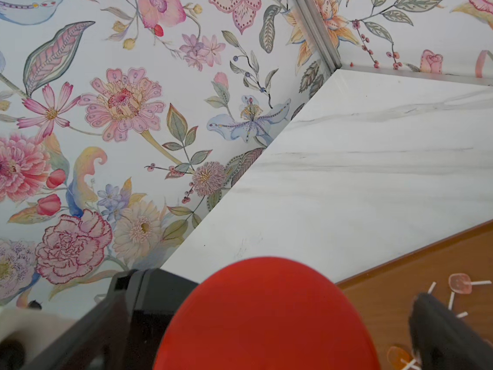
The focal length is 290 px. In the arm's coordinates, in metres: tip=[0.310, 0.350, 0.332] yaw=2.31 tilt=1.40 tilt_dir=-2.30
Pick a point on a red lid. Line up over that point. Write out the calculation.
Red lid: at (268, 351)
Where the gripper would land: (271, 315)
Gap right in the picture ≈ 0.006 m
Gap up in the picture ≈ -0.013 m
Picture right, in the arm's axes = (cos(yaw), sin(yaw)) = (cos(2.31), sin(2.31)) = (-0.674, 0.739)
Picture up, in the arm's axes = (-sin(yaw), cos(yaw)) = (-0.739, -0.674)
Move = gap right × picture right + gap up × picture up = 0.006 × (-0.674, 0.739) + (-0.013) × (-0.739, -0.674) = (0.006, 0.013) m
New position = tip + move = (0.310, 0.350) + (0.006, 0.013) = (0.316, 0.363) m
Distance to move = √(0.006² + 0.013²) = 0.014 m
Lined up before moving (within 0.02 m)? 0.014 < 0.02, so yes
